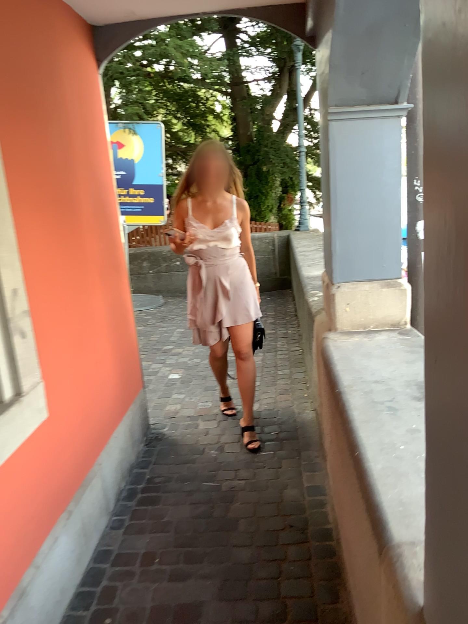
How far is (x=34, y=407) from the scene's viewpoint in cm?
176

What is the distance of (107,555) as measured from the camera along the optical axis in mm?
2076

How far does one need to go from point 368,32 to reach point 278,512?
192cm

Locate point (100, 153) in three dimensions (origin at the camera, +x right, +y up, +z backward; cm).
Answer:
(-68, 79, -261)

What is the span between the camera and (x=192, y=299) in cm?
285

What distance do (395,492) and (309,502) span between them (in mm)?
1214

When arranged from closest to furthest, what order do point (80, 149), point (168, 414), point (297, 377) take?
point (80, 149) → point (168, 414) → point (297, 377)

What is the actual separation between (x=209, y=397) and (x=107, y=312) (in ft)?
4.09

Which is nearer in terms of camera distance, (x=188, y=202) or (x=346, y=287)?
(x=346, y=287)

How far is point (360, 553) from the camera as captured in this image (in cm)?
129

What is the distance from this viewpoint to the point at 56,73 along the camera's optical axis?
209cm

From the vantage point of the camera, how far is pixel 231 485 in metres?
2.48

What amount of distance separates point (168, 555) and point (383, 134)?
1.92 metres

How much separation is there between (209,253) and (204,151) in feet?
1.70

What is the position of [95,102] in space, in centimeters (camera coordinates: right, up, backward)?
(-67, 100, -250)

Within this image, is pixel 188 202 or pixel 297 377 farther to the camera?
pixel 297 377

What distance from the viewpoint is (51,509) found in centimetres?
182

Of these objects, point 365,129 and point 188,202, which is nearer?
point 365,129

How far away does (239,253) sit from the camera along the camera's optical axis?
282 centimetres

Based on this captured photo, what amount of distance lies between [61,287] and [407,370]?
4.40 ft

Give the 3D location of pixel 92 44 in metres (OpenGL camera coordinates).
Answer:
(-0.70, 1.32, -2.58)

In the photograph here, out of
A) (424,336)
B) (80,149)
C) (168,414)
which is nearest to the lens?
(424,336)

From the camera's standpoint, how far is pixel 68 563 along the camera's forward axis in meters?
1.89
